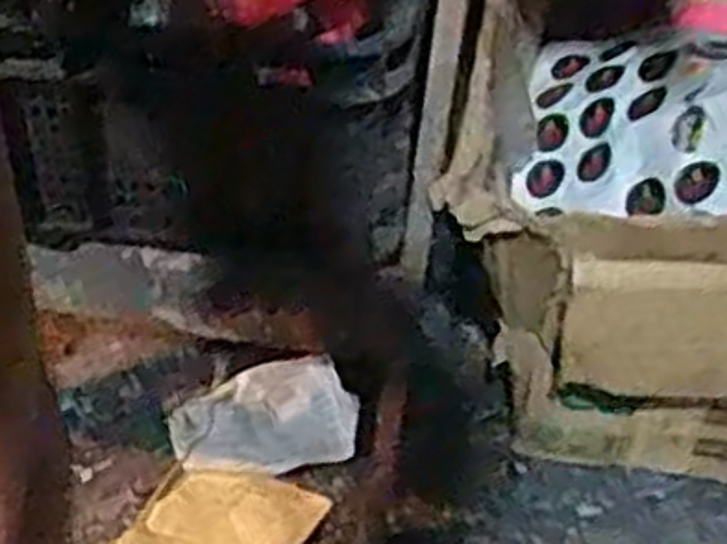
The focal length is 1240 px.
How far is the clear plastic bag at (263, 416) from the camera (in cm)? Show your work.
Opposite edges: (170, 442), (358, 400)
Physical span ≈ 16.7 cm
Span in the image = sqrt((358 - 170)^2 + (442 - 400)^2) = 193 px
Distance from the camera = focal length * physical span / span in the image = 1240 * 16.7 / 193 = 107.3 cm
